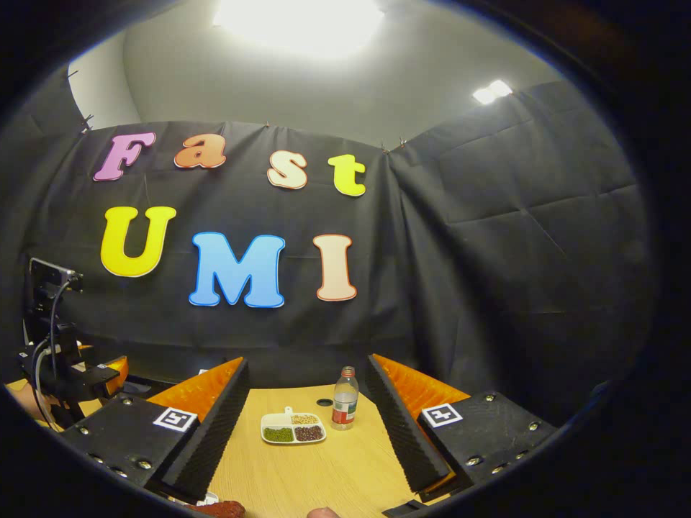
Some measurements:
**In this picture, how far from the camera is the spot at pixel (x=465, y=221)? Reply in plain English.**
Looks like 84.4 cm.

**Which of the spot at pixel (x=206, y=176) and the spot at pixel (x=324, y=183) is at the greater distance from the camera? Reply in plain English.**
That's the spot at pixel (x=324, y=183).

**What distance is the spot at pixel (x=139, y=250) from the camera at? Reply in plain English.**
The spot at pixel (x=139, y=250) sits about 57.5 cm away.

**Checking: how far is the spot at pixel (x=265, y=188) from my camera right now? Reply in plain English.**
The camera is 86.1 cm from the spot at pixel (x=265, y=188).

